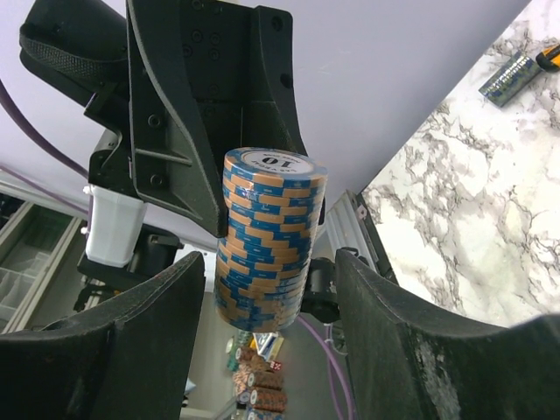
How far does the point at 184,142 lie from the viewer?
14.9cm

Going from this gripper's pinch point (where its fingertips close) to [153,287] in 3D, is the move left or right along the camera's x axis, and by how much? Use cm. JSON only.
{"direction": "left", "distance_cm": 3.2}

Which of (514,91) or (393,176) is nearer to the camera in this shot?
(514,91)

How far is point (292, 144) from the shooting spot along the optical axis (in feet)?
0.533

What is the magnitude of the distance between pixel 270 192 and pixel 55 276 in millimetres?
2537

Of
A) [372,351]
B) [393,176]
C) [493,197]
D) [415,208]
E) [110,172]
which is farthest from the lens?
[393,176]

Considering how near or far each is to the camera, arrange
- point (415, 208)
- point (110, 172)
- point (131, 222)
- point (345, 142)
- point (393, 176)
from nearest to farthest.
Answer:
point (110, 172) → point (131, 222) → point (415, 208) → point (393, 176) → point (345, 142)

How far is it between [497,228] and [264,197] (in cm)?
43.2

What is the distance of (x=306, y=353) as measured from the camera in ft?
2.300

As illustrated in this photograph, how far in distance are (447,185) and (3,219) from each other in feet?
9.170

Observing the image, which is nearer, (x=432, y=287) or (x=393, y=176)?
(x=432, y=287)

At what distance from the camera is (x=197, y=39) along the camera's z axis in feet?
0.576

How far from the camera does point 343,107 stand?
66.4 centimetres

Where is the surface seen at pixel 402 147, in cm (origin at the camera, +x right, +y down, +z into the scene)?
(23.8, -12.9, 67.6)

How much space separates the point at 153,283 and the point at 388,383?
70mm

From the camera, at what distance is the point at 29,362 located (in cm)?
4.8

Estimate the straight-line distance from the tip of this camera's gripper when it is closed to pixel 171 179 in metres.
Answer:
0.065

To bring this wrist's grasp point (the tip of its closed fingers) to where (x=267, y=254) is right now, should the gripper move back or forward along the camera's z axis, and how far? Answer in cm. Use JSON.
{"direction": "back", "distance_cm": 2.6}

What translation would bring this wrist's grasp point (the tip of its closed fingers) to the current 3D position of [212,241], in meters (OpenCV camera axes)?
(-0.167, 0.053, 0.692)

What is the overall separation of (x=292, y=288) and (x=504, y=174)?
447 millimetres

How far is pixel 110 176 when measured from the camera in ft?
0.986

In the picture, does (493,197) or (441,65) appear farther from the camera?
(441,65)

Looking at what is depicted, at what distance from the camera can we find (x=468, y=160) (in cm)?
52.1

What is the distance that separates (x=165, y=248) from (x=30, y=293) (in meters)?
2.075

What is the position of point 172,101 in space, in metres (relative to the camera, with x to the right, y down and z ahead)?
(-0.046, -0.046, 0.141)

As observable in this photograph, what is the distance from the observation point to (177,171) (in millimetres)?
162

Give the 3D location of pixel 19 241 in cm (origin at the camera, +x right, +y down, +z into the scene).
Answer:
(-178.7, 20.0, 230.1)
